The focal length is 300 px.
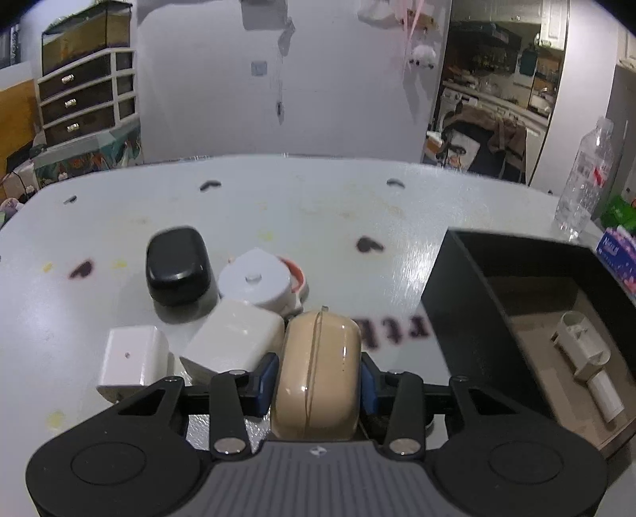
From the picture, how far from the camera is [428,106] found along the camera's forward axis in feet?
3.077

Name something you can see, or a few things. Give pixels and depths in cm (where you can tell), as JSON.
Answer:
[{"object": "black case", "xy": [177, 271], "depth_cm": 19.1}, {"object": "grey plastic holder", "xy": [584, 358]}, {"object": "white cube adapter", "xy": [133, 360], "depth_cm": 14.1}, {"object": "open black box", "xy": [457, 302], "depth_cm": 17.4}, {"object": "beige rounded case", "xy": [318, 350], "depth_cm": 12.5}, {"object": "white charger block", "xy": [235, 342], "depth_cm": 15.6}]

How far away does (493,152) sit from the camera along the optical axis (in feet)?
3.309

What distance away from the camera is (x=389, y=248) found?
0.279 m

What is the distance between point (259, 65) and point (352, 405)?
108.6cm

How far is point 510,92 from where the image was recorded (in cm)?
189.3

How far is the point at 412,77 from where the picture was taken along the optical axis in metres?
0.850

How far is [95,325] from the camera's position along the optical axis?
0.184m

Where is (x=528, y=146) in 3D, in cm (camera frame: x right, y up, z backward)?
(145.9, 98.5, -147.8)

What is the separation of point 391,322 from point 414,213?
7.12 inches

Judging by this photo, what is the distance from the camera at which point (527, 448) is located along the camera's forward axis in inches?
1.93

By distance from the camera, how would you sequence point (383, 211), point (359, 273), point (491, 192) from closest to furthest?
point (359, 273)
point (383, 211)
point (491, 192)

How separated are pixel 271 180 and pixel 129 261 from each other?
21.1 centimetres

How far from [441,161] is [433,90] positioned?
31.4cm

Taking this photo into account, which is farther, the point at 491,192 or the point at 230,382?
the point at 491,192

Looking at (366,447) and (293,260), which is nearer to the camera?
(366,447)

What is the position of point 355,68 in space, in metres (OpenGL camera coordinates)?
(0.137, 0.782, -0.826)

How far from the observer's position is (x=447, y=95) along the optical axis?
7.471 feet
